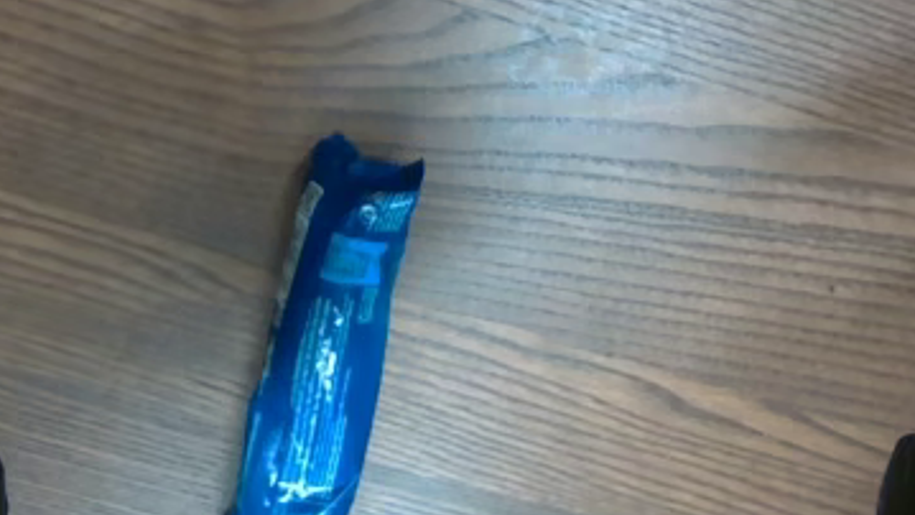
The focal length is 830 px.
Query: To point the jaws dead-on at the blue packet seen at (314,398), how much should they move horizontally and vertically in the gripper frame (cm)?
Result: 4.2 left, 13.4 down
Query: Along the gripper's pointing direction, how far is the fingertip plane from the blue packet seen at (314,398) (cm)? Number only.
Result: 17.1
